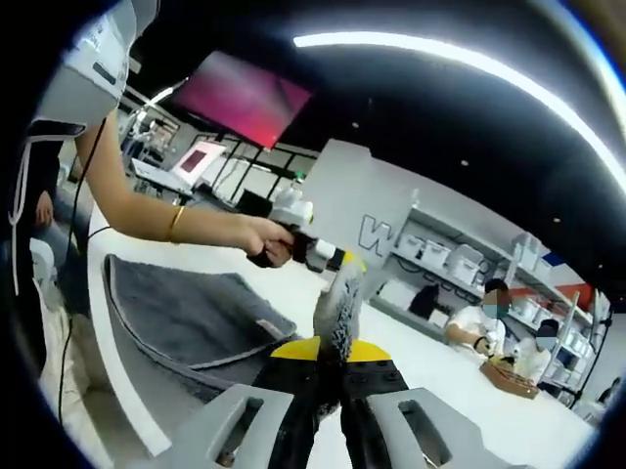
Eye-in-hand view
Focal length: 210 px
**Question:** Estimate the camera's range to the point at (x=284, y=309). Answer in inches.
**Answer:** 20.2 in

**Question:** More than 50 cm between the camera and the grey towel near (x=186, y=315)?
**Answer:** No

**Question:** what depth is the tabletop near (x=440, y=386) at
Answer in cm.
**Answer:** 40.3 cm

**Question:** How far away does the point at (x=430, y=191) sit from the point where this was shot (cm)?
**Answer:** 281.4 cm

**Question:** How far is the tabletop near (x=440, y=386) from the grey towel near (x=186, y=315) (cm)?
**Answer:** 61.6 cm

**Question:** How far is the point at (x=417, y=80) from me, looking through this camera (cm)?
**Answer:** 142.9 cm

